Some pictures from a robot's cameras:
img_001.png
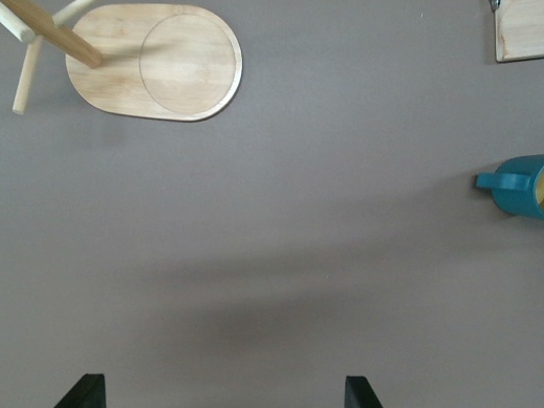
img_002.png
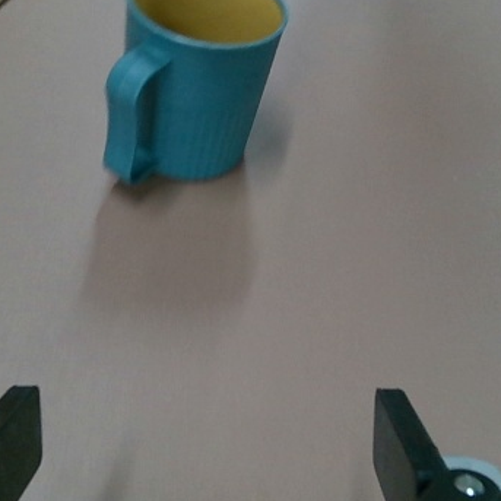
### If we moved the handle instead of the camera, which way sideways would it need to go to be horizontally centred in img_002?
Right.

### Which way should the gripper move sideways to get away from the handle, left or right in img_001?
Left.

